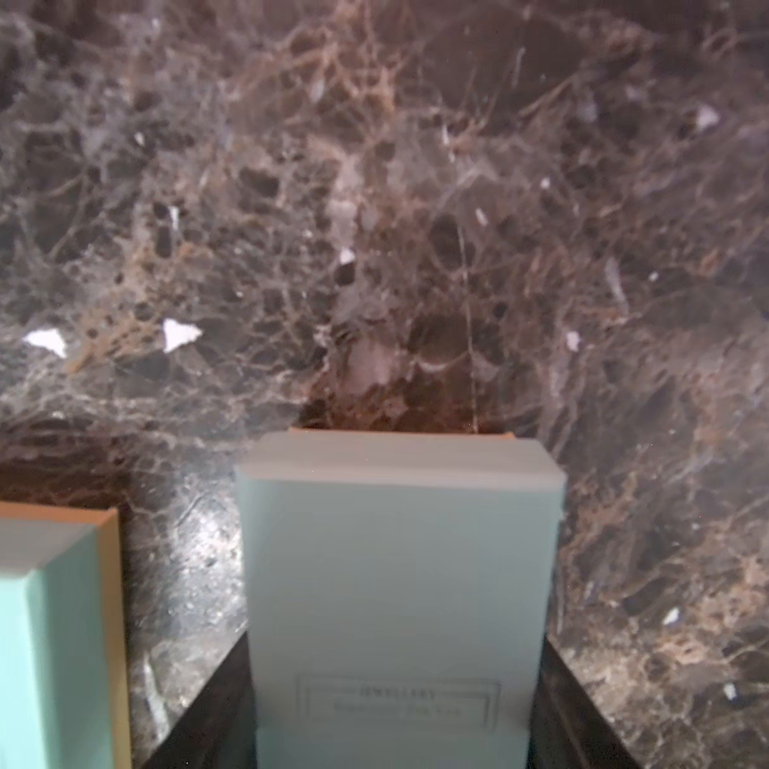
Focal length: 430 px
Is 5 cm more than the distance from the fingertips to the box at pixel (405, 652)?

yes

